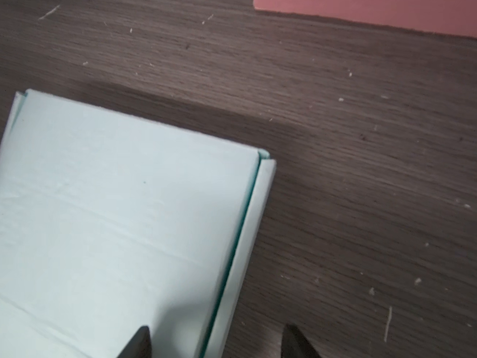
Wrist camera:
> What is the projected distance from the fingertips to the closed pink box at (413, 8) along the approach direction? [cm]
Around 8.1 cm
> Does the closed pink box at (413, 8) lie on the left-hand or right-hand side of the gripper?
Right
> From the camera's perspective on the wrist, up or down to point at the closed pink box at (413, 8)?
Up
